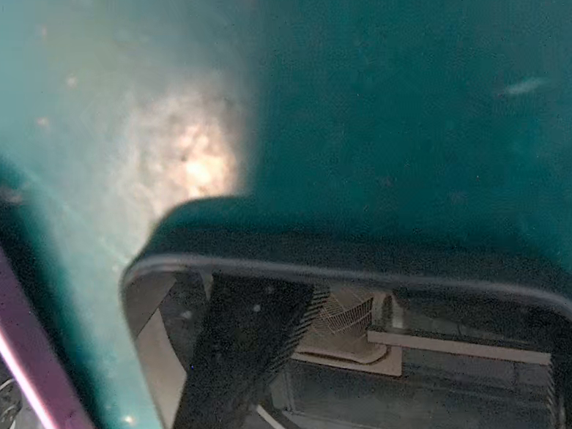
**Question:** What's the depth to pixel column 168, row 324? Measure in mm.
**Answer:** It's 87 mm away.

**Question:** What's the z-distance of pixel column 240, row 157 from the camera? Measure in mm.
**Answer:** Roughly 71 mm.

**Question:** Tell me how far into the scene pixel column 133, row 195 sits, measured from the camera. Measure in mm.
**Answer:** 79 mm.

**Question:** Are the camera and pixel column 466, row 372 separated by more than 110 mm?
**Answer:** no

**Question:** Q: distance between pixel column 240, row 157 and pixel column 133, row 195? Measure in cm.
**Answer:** Approximately 1.9 cm.

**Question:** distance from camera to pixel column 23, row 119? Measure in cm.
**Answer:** Maybe 7.6 cm.

